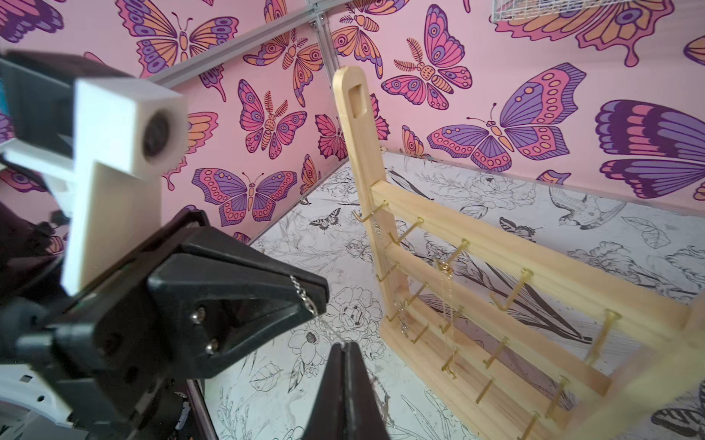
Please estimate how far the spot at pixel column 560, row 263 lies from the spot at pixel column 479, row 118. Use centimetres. 52.6cm.
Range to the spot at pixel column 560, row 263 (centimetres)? 15.4cm.
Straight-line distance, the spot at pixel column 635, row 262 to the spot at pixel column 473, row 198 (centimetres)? 25.8cm.
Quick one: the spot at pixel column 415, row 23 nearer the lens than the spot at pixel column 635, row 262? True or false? False.
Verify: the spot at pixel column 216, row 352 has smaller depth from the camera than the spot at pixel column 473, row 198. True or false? True.
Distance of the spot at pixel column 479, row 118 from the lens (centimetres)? 58.9cm.
